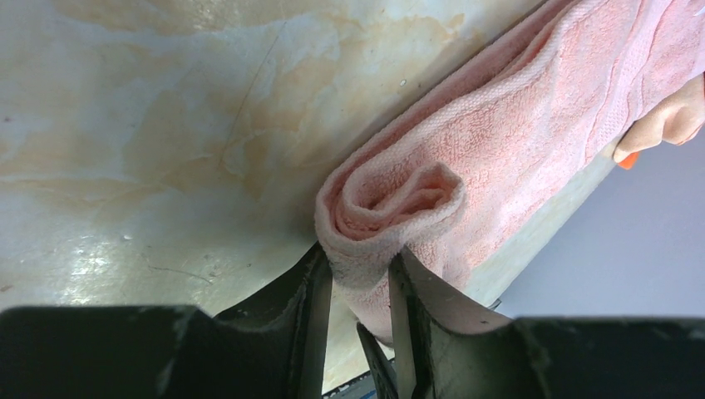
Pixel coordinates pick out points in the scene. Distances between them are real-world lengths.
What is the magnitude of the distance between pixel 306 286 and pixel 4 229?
6.3 cm

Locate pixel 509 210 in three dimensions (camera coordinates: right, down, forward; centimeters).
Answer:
(10.0, 0.7, 23.8)

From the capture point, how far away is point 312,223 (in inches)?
5.41

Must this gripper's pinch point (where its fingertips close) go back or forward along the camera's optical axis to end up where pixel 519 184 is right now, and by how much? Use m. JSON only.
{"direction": "forward", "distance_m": 0.066}

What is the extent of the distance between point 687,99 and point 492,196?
437 mm

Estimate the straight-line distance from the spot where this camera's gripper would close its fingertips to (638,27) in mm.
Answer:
184

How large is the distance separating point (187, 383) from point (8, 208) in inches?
2.56

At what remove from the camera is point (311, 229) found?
0.456 ft

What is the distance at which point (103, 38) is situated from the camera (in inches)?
2.44

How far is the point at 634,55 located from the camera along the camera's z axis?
0.202 metres

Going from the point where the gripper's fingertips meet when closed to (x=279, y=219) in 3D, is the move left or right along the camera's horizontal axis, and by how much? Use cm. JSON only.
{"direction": "left", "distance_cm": 2.7}

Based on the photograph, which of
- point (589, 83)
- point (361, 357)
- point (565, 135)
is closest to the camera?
point (589, 83)

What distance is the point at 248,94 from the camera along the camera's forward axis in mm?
87

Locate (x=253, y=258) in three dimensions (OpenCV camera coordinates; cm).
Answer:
(-3.7, 2.1, 12.8)

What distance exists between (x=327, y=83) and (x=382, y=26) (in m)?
0.022

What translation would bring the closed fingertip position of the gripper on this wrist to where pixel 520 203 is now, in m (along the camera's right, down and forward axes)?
(0.109, -0.017, 0.092)

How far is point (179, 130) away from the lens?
3.19 inches

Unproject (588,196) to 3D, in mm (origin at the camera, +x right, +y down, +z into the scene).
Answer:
(479, -6, 742)

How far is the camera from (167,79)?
0.238 ft

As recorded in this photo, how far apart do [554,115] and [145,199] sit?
18.3cm

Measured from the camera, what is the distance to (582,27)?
0.152m

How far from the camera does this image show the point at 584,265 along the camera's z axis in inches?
29.16

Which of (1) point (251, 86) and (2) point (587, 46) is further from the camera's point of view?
(2) point (587, 46)

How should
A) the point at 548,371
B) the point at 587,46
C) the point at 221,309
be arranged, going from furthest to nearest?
1. the point at 587,46
2. the point at 221,309
3. the point at 548,371

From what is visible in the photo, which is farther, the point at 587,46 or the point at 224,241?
the point at 587,46
